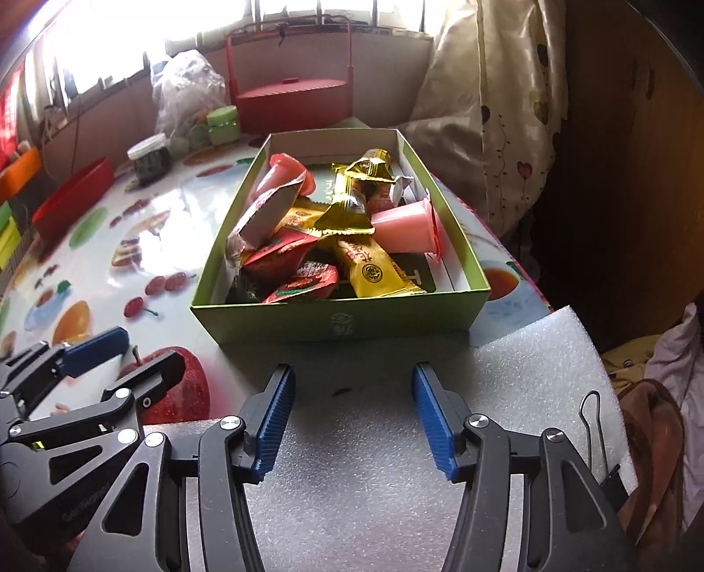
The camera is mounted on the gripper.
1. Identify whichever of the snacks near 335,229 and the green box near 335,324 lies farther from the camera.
snacks
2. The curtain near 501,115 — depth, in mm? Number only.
406
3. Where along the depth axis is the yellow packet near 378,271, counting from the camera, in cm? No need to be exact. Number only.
15
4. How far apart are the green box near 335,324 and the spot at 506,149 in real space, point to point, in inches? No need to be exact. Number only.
22
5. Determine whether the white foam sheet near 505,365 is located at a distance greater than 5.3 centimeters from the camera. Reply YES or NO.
YES
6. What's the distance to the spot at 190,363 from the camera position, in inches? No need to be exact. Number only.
5
